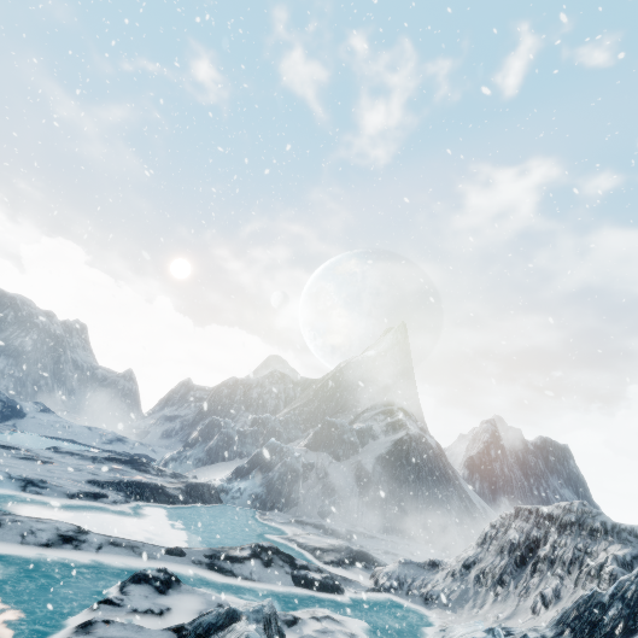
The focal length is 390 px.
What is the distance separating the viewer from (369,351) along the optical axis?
73.8 meters

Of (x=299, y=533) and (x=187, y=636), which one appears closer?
(x=187, y=636)

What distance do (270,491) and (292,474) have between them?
3171 millimetres

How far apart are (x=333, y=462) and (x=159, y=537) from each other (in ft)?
87.1

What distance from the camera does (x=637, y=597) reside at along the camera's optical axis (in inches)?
401

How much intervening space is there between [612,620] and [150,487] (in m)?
23.4

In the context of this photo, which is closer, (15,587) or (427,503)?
(15,587)

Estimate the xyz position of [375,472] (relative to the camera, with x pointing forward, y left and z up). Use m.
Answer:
(39.57, -5.80, -16.05)

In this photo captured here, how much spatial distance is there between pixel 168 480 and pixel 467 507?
29334 millimetres

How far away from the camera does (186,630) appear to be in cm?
724

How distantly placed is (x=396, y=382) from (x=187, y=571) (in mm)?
51551

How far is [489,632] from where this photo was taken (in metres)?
8.54

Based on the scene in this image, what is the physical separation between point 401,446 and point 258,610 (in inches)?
1455

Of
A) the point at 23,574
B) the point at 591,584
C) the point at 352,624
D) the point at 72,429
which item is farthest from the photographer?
the point at 72,429

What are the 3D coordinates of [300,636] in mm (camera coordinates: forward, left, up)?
(9339, 451, -7872)

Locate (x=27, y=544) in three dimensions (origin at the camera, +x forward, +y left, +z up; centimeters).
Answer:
(1077, 841, -658)

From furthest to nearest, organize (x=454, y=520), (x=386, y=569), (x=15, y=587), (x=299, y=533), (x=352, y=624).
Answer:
(x=454, y=520)
(x=299, y=533)
(x=386, y=569)
(x=352, y=624)
(x=15, y=587)

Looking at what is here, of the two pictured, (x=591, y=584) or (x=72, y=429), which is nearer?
(x=591, y=584)

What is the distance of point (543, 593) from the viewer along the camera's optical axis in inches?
543

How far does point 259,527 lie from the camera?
24840 mm

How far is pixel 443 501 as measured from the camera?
38.0 meters

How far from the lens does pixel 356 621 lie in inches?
460

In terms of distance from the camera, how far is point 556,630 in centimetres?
1038
